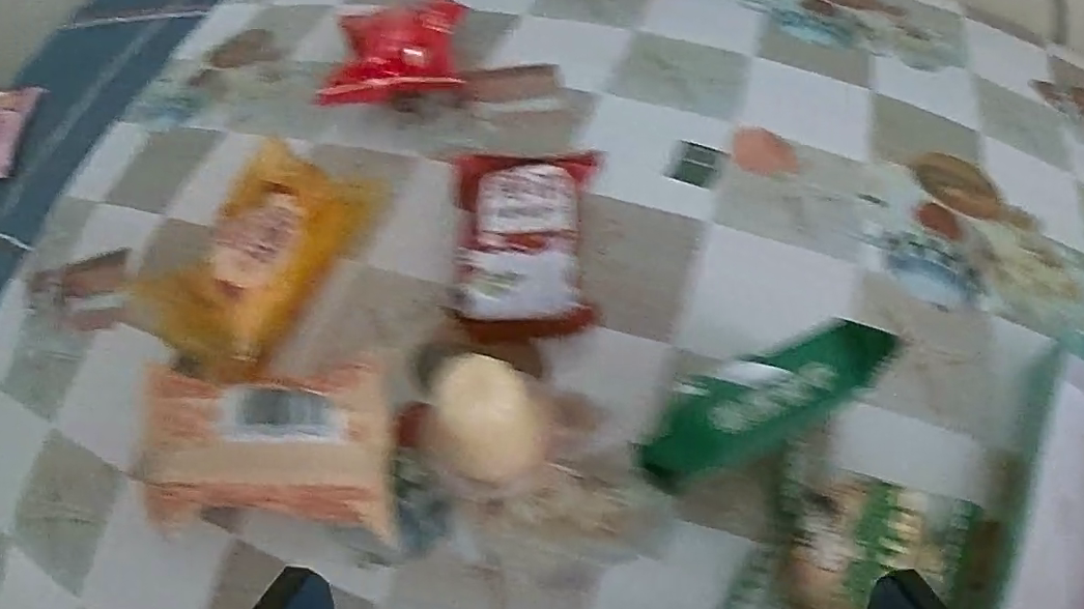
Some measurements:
Check whether the width of the green pack at pixel x=740, y=412 is under 1 cm.
Nope
what depth is the green pack at pixel x=740, y=412 at
Estimated at 18.0 cm.
Depth to the red pack at pixel x=521, y=206, please.
Roughly 22.9 cm from the viewpoint.
